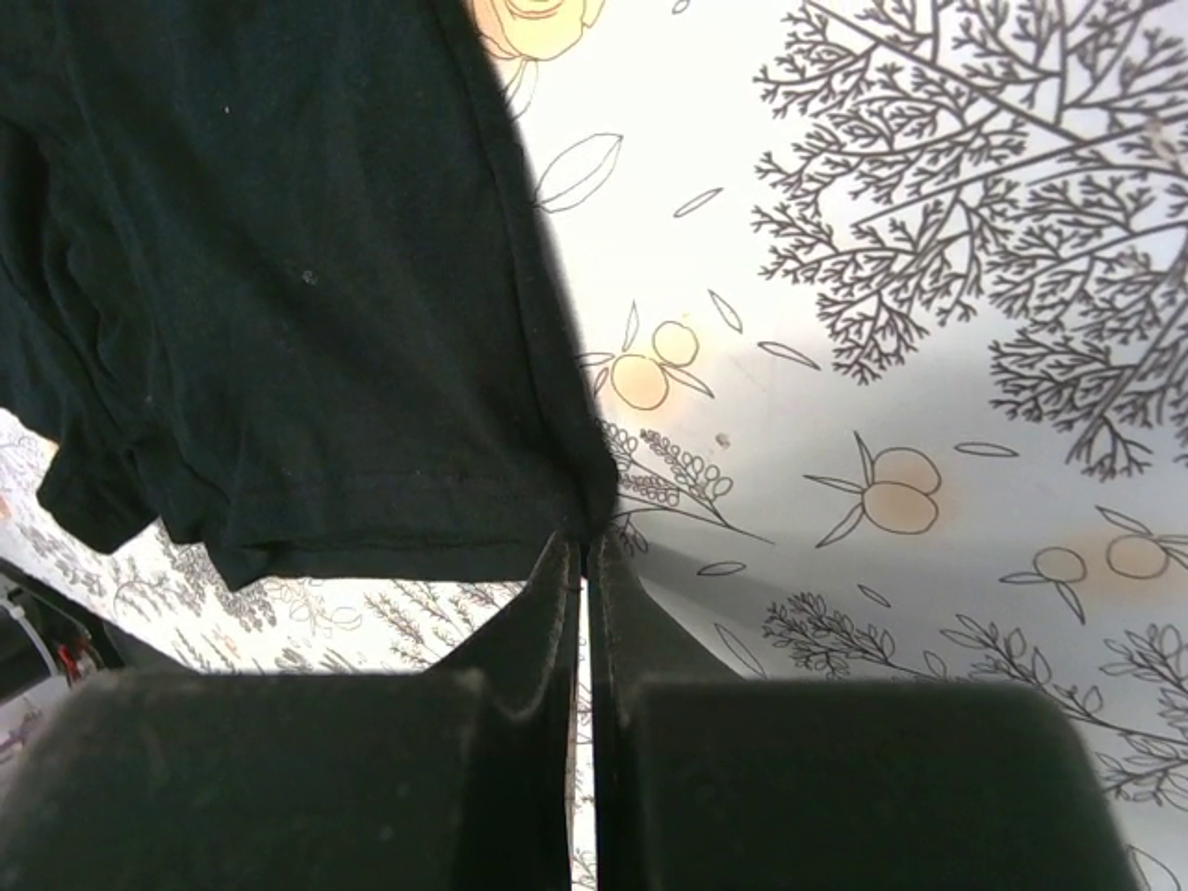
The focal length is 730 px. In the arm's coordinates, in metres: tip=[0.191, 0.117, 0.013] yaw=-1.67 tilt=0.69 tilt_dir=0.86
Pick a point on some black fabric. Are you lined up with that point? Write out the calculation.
Black fabric: at (286, 335)
Where the gripper would land if lowered vertically: (588, 546)
Error right in the image ≈ -0.084 m
Error up in the image ≈ 0.030 m
Image right, in the arm's axes = (cos(yaw), sin(yaw)) = (cos(-1.67), sin(-1.67)) = (-0.099, -0.995)
Image up, in the arm's axes = (-sin(yaw), cos(yaw)) = (0.995, -0.099)
Move = error right * image right + error up * image up = -0.084 * (-0.099, -0.995) + 0.030 * (0.995, -0.099) = (0.038, 0.081) m
Target = tip + move = (0.191, 0.117) + (0.038, 0.081) = (0.229, 0.198) m
Length of the move = sqrt(0.038^2 + 0.081^2) = 0.089 m
Lined up (within 0.02 m)? 0.089 >= 0.02, so no
